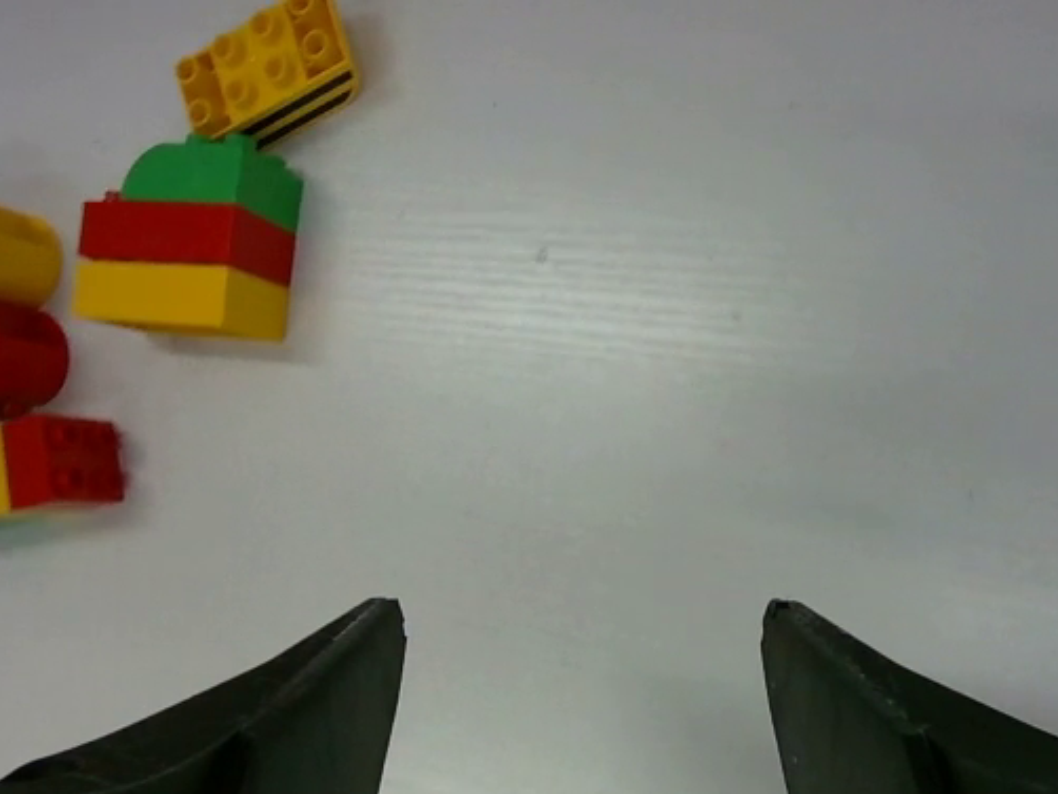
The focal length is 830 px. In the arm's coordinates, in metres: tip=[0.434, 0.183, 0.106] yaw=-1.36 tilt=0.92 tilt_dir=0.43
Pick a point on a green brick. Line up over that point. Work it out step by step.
Green brick: at (199, 169)
Spot straight below the gripper: (681, 583)
Offset right in the image ≈ -0.146 m
Offset up in the image ≈ 0.131 m
Image right, in the arm's axes = (cos(yaw), sin(yaw)) = (cos(-1.36), sin(-1.36)) = (0.209, -0.978)
Image up, in the arm's axes = (-sin(yaw), cos(yaw)) = (0.978, 0.209)
Move = offset right × image right + offset up × image up = -0.146 × (0.209, -0.978) + 0.131 × (0.978, 0.209) = (0.098, 0.170) m
Target = tip + move = (0.434, 0.183) + (0.098, 0.170) = (0.532, 0.353) m
Distance to move = √(0.098² + 0.170²) = 0.196 m
Lined up before moving (within 0.02 m)? 0.196 ≥ 0.02, so no
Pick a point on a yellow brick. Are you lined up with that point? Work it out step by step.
Yellow brick: at (199, 300)
Spot straight below the gripper: (681, 583)
Offset right in the image ≈ -0.146 m
Offset up in the image ≈ 0.089 m
Image right, in the arm's axes = (cos(yaw), sin(yaw)) = (cos(-1.36), sin(-1.36)) = (0.209, -0.978)
Image up, in the arm's axes = (-sin(yaw), cos(yaw)) = (0.978, 0.209)
Move = offset right × image right + offset up × image up = -0.146 × (0.209, -0.978) + 0.089 × (0.978, 0.209) = (0.057, 0.161) m
Target = tip + move = (0.434, 0.183) + (0.057, 0.161) = (0.491, 0.344) m
Distance to move = √(0.057² + 0.161²) = 0.171 m
Lined up (within 0.02 m)? 0.171 ≥ 0.02, so no
